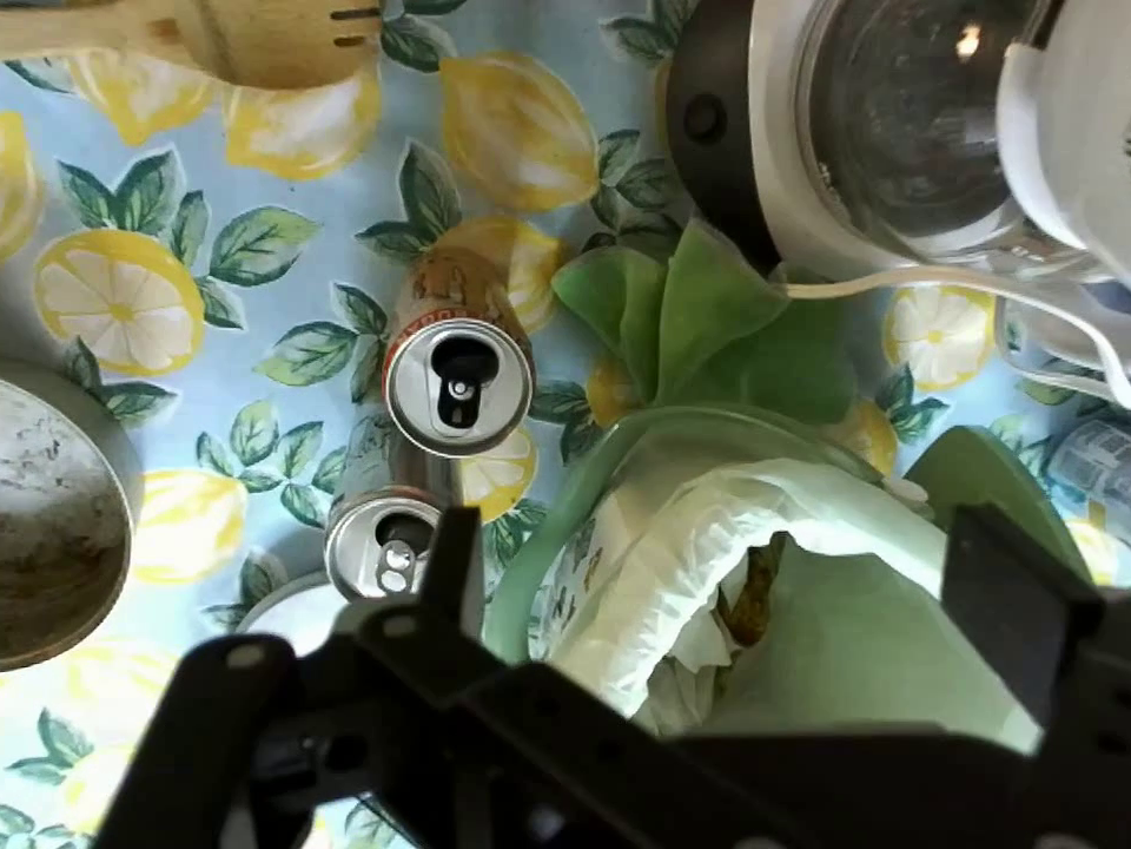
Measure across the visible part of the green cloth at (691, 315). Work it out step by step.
True size: about 16.0 cm
Edge pixels: (563, 302), (842, 331)
Apparent size = sqrt((842 - 563)^2 + (331 - 302)^2) = 281 px
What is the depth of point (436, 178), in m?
0.431
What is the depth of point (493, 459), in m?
0.492
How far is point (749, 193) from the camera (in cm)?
42.2
